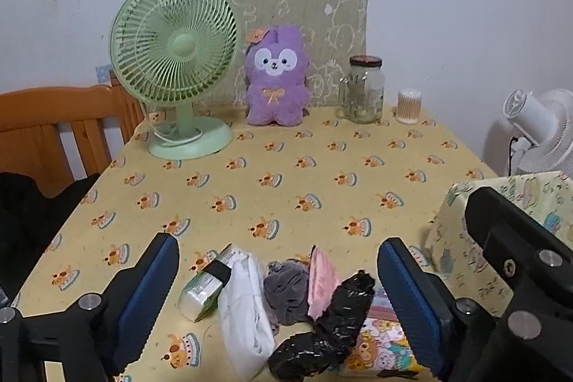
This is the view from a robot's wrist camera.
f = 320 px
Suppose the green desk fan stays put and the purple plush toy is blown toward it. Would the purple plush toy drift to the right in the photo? no
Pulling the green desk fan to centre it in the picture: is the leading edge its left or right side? right
